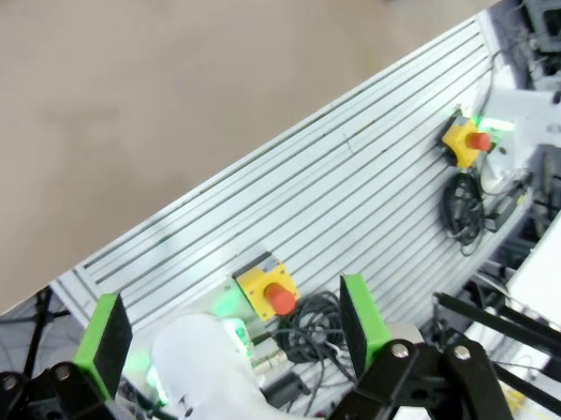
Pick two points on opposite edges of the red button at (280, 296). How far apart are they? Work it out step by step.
Actual span ≈ 5.4 cm
Opposite edges: (270, 283), (291, 312)
Span in pixels = √((291 - 270)² + (312 - 283)²) = 36 px
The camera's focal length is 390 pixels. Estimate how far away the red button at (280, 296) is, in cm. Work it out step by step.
Depth = focal length · actual span / span in pixels = 390 · 5.4 / 36 = 58.5 cm
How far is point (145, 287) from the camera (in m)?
0.580
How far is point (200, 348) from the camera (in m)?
0.515
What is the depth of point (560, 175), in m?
2.188
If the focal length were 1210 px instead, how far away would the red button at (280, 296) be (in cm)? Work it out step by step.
Depth = focal length · actual span / span in pixels = 1210 · 5.4 / 36 = 181.5 cm
